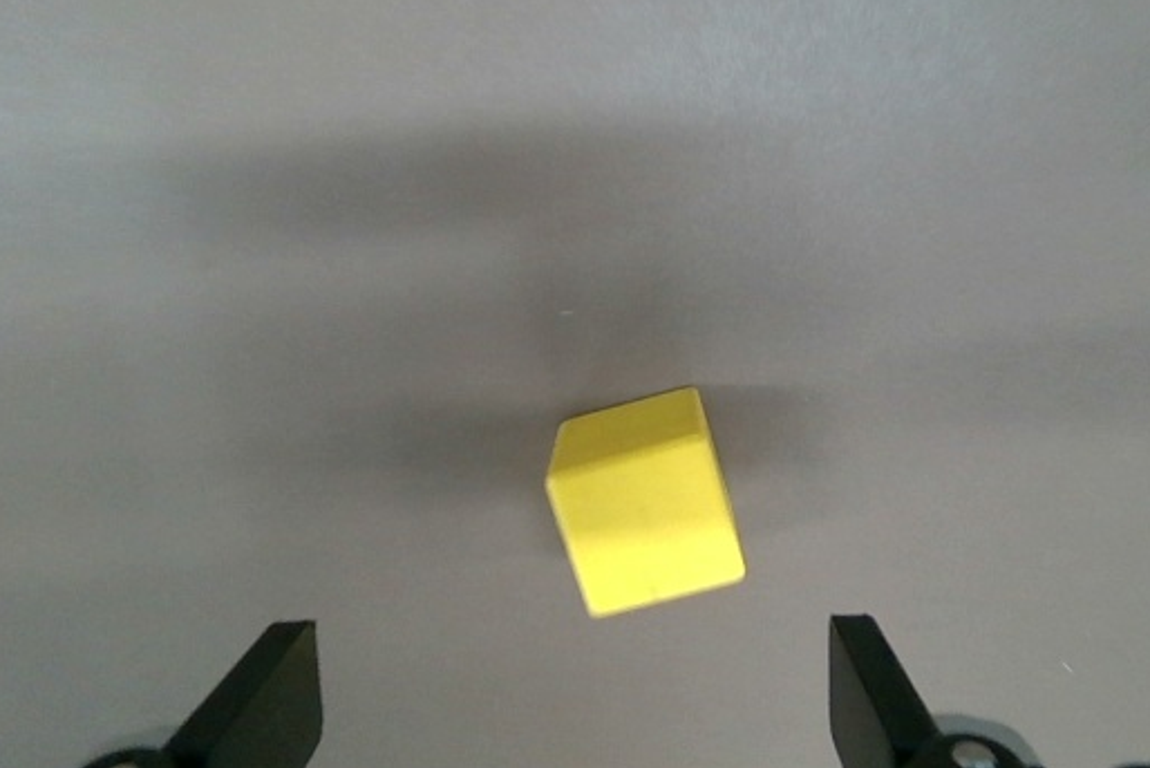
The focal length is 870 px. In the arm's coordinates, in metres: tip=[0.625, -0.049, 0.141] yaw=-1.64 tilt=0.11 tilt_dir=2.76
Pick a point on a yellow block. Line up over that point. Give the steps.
Yellow block: pixel (634, 475)
Going straight down, the gripper lands at: (601, 460)
Offset right in the image: about 0.010 m
Offset up in the image: about -0.003 m
Image right, in the arm's axes = (cos(yaw), sin(yaw)) = (cos(-1.64), sin(-1.64)) = (-0.069, -0.998)
Image up, in the arm's axes = (-sin(yaw), cos(yaw)) = (0.998, -0.069)
Move = offset right * image right + offset up * image up = 0.010 * (-0.069, -0.998) + (-0.003) * (0.998, -0.069) = (-0.004, -0.010) m
New position = tip + move = (0.625, -0.049) + (-0.004, -0.010) = (0.621, -0.059) m
Distance to move = sqrt((-0.004)^2 + (-0.010)^2) = 0.011 m
Lined up before moving (within 0.02 m)? 0.011 < 0.02, so yes
